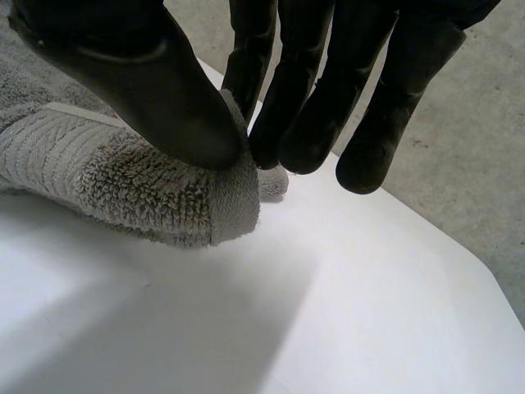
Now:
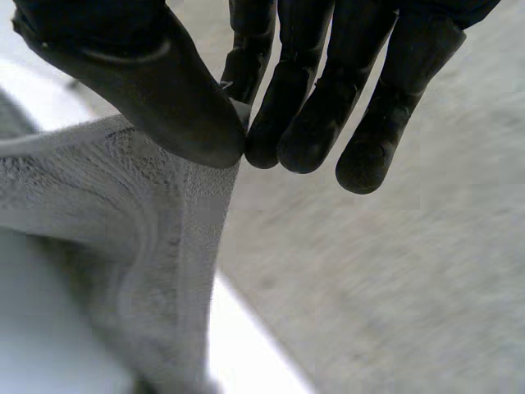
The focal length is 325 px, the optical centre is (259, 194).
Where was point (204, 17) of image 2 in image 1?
out of view
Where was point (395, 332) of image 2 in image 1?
[460, 103]
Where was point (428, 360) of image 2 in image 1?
[494, 120]
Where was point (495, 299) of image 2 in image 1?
out of view
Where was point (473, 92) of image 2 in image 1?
out of view
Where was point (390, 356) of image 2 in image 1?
[455, 127]
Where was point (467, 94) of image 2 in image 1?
out of view
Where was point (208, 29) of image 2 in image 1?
out of view
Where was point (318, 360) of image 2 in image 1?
hidden
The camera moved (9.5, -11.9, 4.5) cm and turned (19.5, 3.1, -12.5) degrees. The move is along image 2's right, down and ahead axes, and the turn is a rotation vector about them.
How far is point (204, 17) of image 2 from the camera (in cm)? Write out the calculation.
Match in image 1: out of view, so can't triangulate
Depth by eye ≈ 77.2 cm
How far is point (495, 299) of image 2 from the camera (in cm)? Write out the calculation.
Match in image 1: out of view, so can't triangulate
Depth by eye ≈ 49.9 cm
